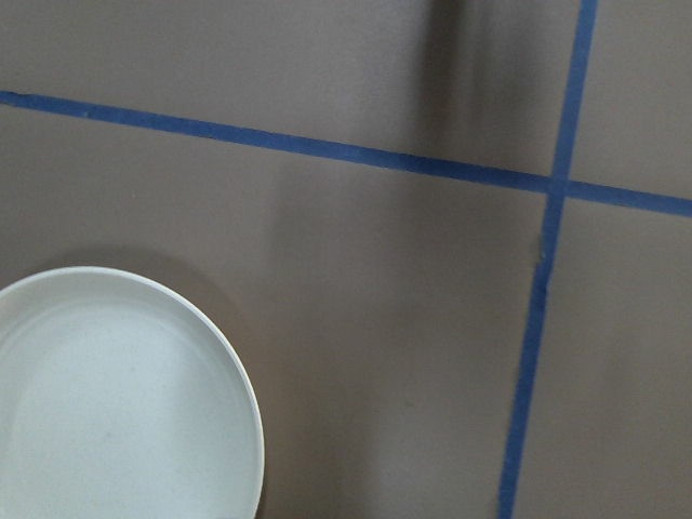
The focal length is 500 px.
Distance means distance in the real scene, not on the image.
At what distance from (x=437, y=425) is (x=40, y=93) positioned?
31.7cm

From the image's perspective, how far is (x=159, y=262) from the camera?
307 mm

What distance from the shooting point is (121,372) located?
0.302 meters

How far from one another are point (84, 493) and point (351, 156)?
26.0 cm

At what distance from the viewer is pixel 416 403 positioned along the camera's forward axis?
29.2 cm

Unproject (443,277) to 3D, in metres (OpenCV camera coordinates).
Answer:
(0.056, 0.011, 0.293)

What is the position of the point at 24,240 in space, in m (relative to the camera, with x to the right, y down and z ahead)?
(-0.203, -0.011, 0.313)

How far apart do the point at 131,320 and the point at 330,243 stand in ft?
0.419

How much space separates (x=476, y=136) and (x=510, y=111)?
0.081 ft

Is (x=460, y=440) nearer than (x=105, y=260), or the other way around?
(x=460, y=440)

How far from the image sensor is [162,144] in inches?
12.09

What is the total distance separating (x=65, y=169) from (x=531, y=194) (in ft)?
0.931

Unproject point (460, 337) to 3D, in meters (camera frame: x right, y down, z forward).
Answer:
(0.066, 0.047, 0.291)

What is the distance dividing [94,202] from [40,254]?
48mm

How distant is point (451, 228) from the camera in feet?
0.961

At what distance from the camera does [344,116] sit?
29.9 cm

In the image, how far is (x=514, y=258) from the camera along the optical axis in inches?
11.41

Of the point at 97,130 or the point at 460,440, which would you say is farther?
the point at 97,130

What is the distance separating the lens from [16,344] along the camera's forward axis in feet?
0.984

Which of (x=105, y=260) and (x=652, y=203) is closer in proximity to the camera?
(x=652, y=203)

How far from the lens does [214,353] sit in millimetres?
291
